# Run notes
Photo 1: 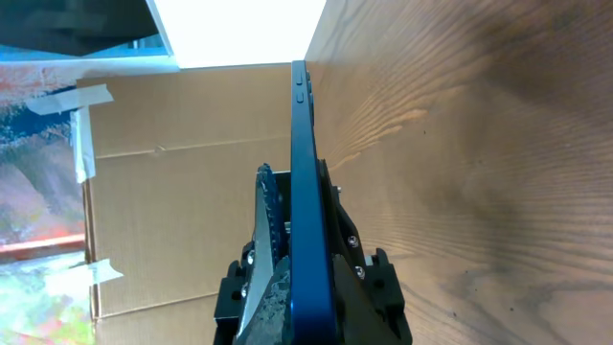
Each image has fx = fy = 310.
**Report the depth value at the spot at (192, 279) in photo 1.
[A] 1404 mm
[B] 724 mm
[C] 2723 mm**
B

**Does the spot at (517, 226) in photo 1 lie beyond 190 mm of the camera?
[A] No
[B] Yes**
B

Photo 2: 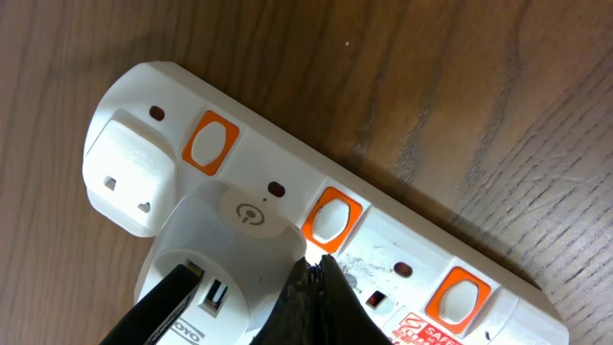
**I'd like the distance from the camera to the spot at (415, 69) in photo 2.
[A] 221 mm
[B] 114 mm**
B

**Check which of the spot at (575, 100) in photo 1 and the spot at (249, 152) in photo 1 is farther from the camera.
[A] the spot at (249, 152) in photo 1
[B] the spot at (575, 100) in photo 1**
A

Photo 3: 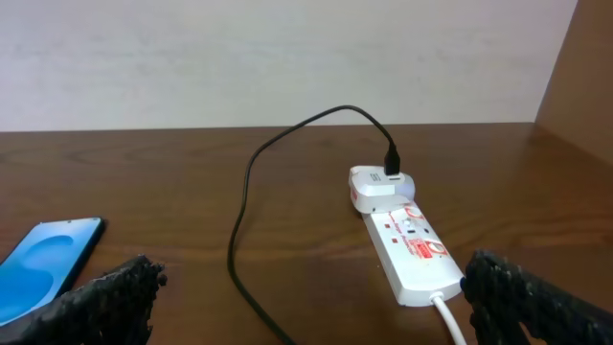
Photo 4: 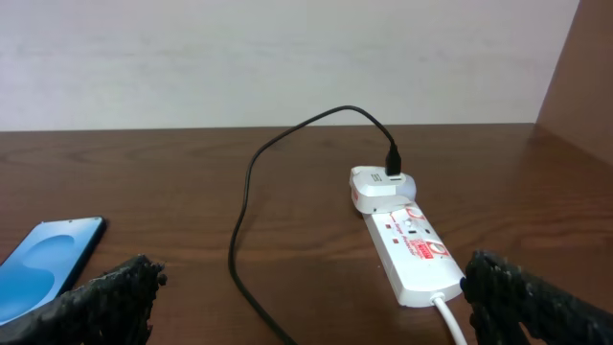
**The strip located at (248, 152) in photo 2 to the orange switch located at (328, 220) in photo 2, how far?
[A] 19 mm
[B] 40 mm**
B

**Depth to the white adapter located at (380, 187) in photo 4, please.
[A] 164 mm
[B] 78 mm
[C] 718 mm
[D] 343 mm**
D

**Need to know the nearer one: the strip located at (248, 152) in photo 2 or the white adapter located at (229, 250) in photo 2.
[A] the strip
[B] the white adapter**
B

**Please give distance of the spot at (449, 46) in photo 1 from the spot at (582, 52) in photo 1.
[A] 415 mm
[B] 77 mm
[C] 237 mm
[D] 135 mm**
D

